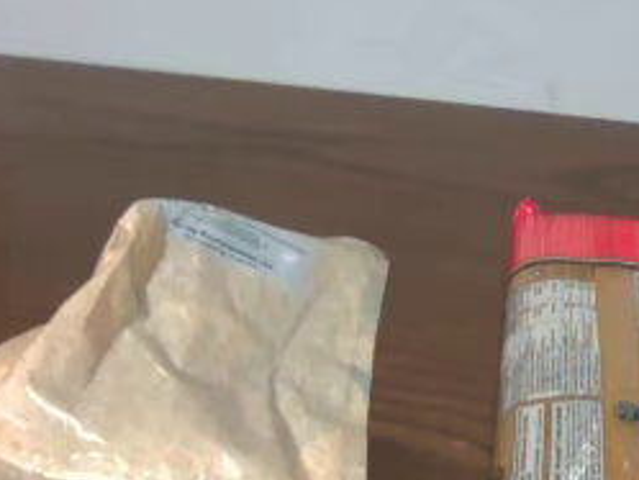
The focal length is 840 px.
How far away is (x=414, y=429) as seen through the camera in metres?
0.342

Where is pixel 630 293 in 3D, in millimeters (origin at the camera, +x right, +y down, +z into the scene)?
(138, 24, 354)

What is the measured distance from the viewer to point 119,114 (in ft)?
2.084

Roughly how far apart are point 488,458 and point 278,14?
1.381 ft

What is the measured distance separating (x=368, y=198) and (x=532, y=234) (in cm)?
12.8

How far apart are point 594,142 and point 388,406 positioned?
29.5cm

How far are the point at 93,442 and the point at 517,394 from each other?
0.148 metres

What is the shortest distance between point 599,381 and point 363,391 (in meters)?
0.102

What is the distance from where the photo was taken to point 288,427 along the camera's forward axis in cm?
33.2

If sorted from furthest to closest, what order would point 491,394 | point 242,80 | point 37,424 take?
point 242,80, point 491,394, point 37,424

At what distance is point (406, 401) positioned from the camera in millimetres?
356

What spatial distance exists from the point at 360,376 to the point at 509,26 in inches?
12.73

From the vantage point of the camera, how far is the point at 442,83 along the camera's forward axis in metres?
0.624

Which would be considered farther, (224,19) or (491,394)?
(224,19)

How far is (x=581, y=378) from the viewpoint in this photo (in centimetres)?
30.8

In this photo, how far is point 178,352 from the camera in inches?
13.35

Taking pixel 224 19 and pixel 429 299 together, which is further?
pixel 224 19

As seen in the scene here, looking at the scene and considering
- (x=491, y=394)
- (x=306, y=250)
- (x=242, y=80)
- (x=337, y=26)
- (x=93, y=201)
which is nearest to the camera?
(x=491, y=394)

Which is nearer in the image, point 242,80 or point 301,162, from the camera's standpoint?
point 301,162

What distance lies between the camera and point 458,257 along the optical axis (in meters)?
0.446

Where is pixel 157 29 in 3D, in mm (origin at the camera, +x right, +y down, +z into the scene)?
(-119, -162, 689)

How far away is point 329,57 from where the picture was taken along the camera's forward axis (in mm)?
647

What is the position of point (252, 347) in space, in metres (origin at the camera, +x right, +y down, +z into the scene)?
(-0.026, 0.045, 0.362)
